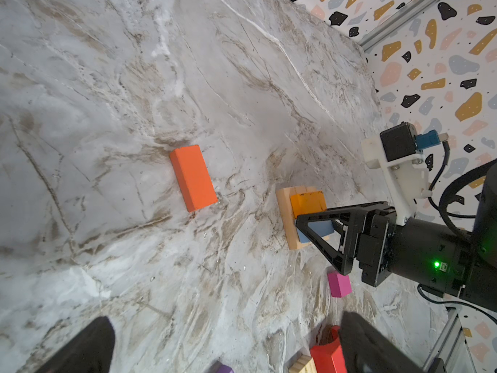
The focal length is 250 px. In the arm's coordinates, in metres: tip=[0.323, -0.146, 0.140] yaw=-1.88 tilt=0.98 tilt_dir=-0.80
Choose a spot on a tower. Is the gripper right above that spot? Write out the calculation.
Tower: pixel (304, 203)
Where the gripper would land: (128, 310)
Offset right in the image ~ 0.197 m
Offset up in the image ~ 0.110 m
Image right, in the arm's axes = (cos(yaw), sin(yaw)) = (cos(-1.88), sin(-1.88)) = (-0.304, -0.953)
Image up, in the arm's axes = (-sin(yaw), cos(yaw)) = (0.953, -0.304)
Move = offset right * image right + offset up * image up = 0.197 * (-0.304, -0.953) + 0.110 * (0.953, -0.304) = (0.045, -0.221) m
New position = tip + move = (0.323, -0.146) + (0.045, -0.221) = (0.368, -0.367) m
Length of the move = sqrt(0.045**2 + (-0.221)**2) = 0.226 m
Lined up (within 0.02 m)? 0.226 >= 0.02, so no
